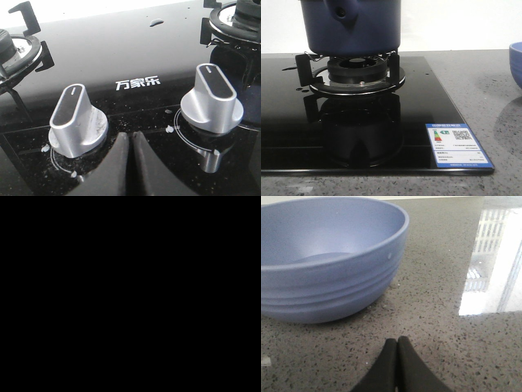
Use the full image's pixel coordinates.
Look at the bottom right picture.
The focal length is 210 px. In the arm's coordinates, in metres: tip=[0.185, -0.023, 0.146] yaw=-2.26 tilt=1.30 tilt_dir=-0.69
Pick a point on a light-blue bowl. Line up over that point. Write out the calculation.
Light-blue bowl: at (323, 261)
Going straight down, the gripper lands at: (402, 383)
Offset right in the image ≈ -0.036 m
Offset up in the image ≈ 0.023 m
Image right, in the arm's axes = (cos(yaw), sin(yaw)) = (cos(-2.26), sin(-2.26)) = (-0.636, -0.772)
Image up, in the arm's axes = (-sin(yaw), cos(yaw)) = (0.772, -0.636)
Move = offset right × image right + offset up × image up = -0.036 × (-0.636, -0.772) + 0.023 × (0.772, -0.636) = (0.041, 0.013) m
New position = tip + move = (0.185, -0.023) + (0.041, 0.013) = (0.226, -0.010) m
Distance to move = √(0.041² + 0.013²) = 0.043 m
Lined up already (within 0.02 m)? 0.043 ≥ 0.02, so no
